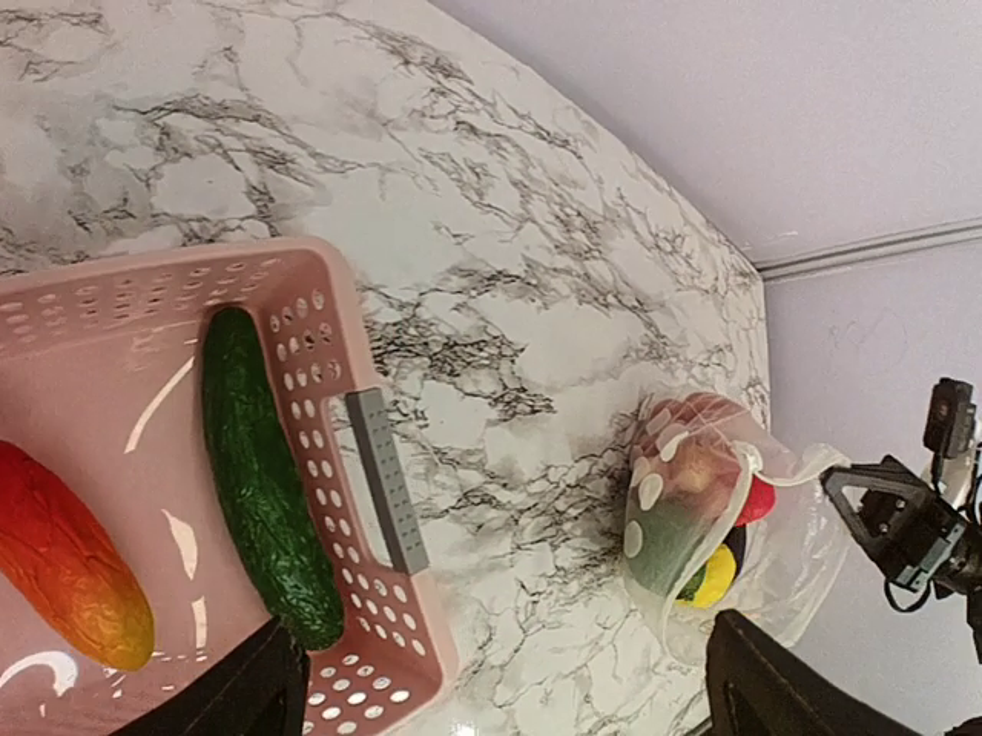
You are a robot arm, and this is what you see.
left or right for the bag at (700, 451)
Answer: Right, no doubt.
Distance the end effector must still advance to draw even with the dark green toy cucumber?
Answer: About 4.4 in along the axis.
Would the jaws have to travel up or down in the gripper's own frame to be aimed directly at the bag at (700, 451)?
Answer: Move the gripper down.
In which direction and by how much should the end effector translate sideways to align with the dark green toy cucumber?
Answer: Approximately 4.3 in to the left.
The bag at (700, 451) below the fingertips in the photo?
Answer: No.
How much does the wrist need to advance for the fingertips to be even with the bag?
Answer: Close to 9.5 in.
